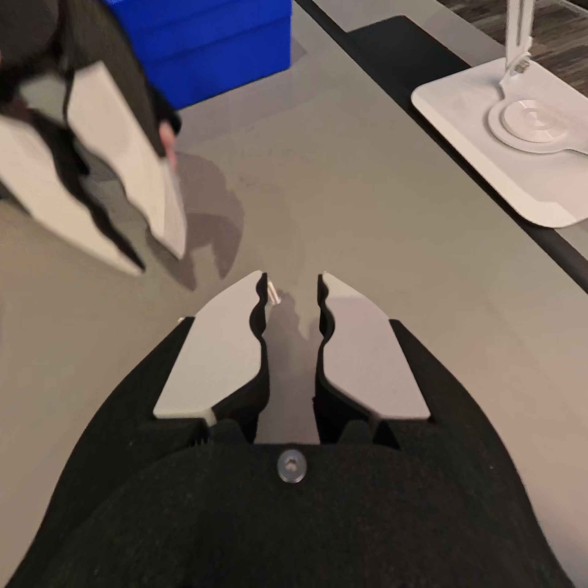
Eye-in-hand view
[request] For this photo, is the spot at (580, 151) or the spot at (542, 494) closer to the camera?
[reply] the spot at (542, 494)
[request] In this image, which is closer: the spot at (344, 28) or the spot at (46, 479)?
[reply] the spot at (46, 479)
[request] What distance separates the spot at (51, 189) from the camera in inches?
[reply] 4.8 inches
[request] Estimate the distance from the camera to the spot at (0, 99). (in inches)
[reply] 4.3 inches
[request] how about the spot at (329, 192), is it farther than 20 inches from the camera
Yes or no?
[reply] no
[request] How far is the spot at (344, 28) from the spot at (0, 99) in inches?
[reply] 17.9 inches
